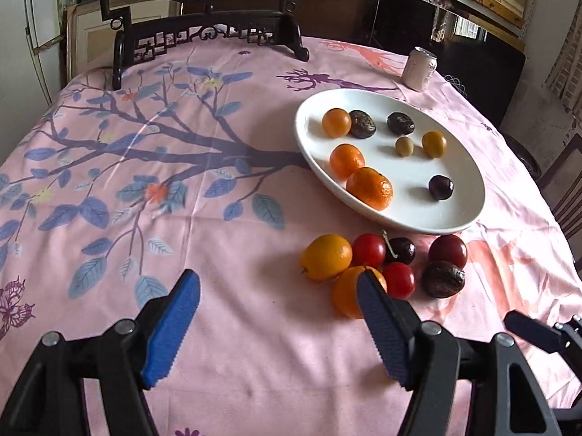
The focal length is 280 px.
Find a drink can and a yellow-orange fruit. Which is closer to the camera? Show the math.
Drink can: at (420, 67), depth ≈ 47.4 cm
Yellow-orange fruit: at (326, 256), depth ≈ 20.0 cm
Depths: 20.0 < 47.4
Closer to the camera: yellow-orange fruit
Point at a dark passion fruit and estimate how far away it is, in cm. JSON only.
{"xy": [443, 278], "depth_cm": 19.2}
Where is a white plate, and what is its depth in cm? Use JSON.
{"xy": [451, 216], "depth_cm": 26.5}
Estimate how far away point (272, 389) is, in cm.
15.5
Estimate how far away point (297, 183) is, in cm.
28.3
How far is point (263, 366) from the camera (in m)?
0.166
